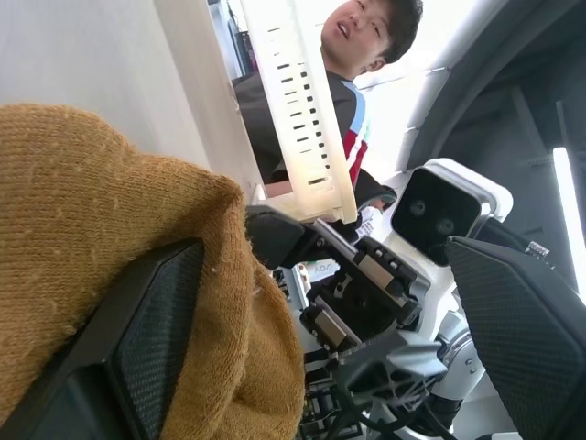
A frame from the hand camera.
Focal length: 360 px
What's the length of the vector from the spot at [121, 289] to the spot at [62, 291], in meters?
0.010 m.

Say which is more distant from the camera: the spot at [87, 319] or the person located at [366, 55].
The person located at [366, 55].

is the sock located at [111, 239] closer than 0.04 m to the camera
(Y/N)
N.

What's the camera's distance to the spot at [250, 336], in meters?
0.107 m.

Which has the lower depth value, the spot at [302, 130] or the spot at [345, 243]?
The spot at [345, 243].

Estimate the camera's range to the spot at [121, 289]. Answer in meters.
0.071 m.

